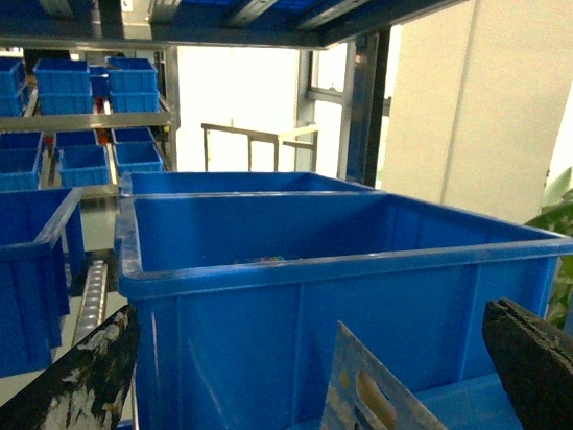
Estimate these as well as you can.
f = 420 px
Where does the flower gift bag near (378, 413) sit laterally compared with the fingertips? right by 5.3 cm
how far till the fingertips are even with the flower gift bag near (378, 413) 8.5 cm
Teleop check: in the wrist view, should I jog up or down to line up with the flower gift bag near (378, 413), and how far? down by 16.0 cm
